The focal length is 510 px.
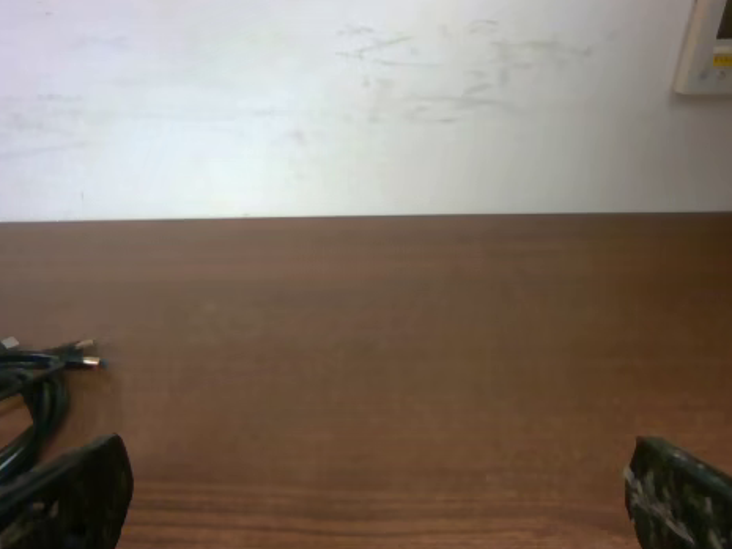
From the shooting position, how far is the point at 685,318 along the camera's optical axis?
421 millimetres

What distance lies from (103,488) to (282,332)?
1.097 feet

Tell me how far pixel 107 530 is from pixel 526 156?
1.907 feet

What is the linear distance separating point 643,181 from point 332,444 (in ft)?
1.653

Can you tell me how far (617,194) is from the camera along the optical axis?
61.1 cm

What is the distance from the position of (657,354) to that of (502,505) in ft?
0.633

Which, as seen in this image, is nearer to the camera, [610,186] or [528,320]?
[528,320]

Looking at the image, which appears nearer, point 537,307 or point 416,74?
point 537,307

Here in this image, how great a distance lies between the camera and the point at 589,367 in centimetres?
37.1

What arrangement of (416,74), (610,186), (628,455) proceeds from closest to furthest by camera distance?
1. (628,455)
2. (416,74)
3. (610,186)

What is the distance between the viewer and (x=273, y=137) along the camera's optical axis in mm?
585

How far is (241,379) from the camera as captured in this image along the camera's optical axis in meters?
0.373

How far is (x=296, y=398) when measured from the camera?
35.3 centimetres

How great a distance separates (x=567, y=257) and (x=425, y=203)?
0.595 ft

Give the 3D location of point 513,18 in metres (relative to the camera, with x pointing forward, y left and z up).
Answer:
(0.518, -0.152, 0.264)

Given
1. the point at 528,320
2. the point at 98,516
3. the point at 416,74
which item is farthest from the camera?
the point at 416,74

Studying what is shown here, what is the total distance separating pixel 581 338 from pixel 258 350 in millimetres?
256

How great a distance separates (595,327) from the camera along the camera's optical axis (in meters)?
0.414

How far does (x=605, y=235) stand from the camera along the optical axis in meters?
0.565

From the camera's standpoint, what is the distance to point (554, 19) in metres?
0.518

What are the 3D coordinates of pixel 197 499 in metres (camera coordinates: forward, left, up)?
(0.285, 0.093, -0.125)

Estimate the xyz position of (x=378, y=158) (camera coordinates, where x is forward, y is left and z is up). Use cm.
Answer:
(59.4, -1.5, 13.5)

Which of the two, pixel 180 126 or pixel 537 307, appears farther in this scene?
pixel 180 126
